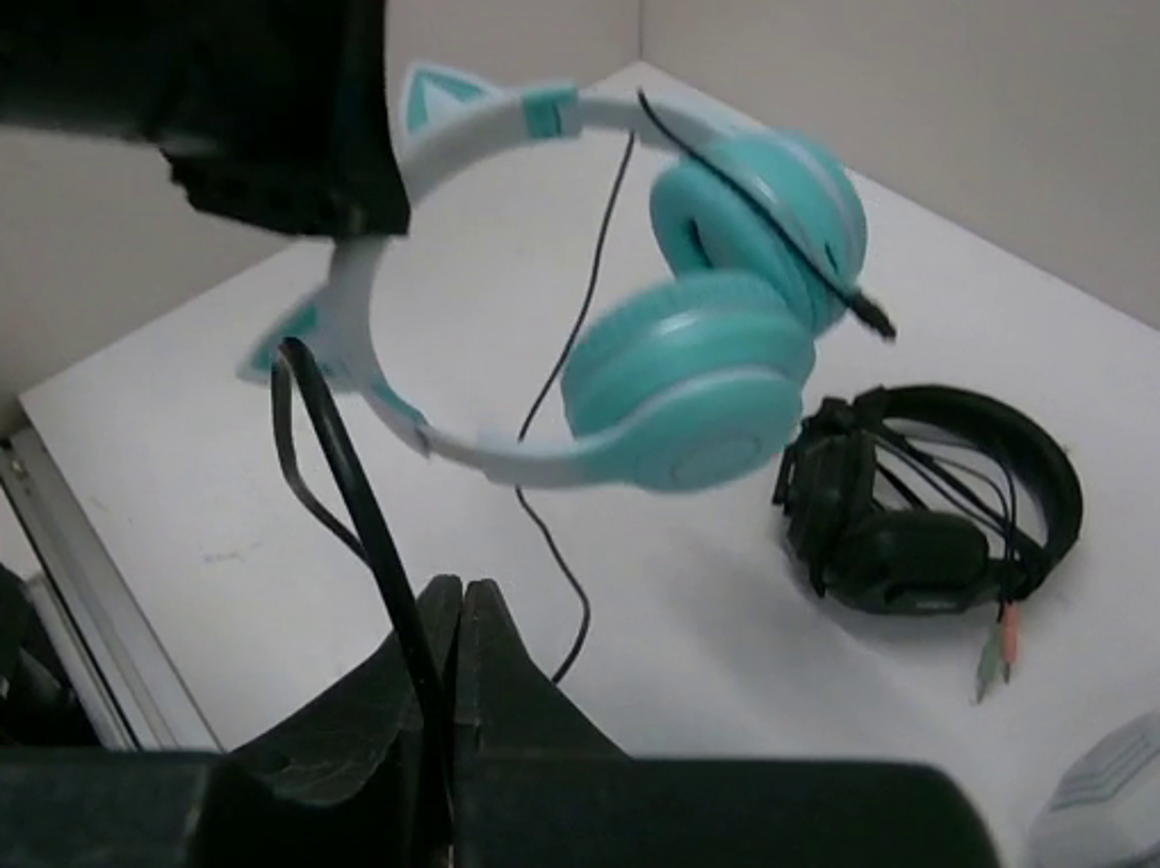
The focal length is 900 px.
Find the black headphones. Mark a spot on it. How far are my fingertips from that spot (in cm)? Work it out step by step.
Where the fingertips would meet: pixel (463, 598), depth ~ 14.9 cm
Black headphones: pixel (917, 559), depth ~ 49.2 cm
Forward = object depth - fingertip depth = 49.2 - 14.9 = 34.3 cm
Right of the fingertips ~ 23.7 cm
Down from the fingertips ~ 2.3 cm
Total distance = sqrt(forward**2 + right**2 + down**2) = sqrt(34.3**2 + 23.7**2 + 2.3**2) = 41.8 cm
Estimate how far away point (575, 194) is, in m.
0.815
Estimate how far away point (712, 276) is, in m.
0.303
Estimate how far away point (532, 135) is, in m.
0.390
